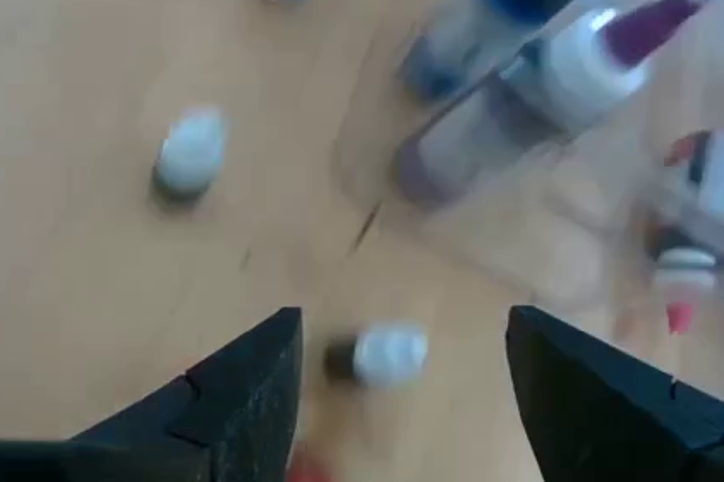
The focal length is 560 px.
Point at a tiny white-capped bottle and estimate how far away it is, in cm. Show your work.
Pixel: (376, 355)
Opposite edges: (375, 325), (375, 386)
Apparent size = 386 - 325 = 61 px
Real size ≈ 1.9 cm
Depth = focal length · real size / apparent size = 560 · 1.9 / 61 = 17.4 cm
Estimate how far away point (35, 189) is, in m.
0.175
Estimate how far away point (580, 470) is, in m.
0.077
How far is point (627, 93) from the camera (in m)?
0.160
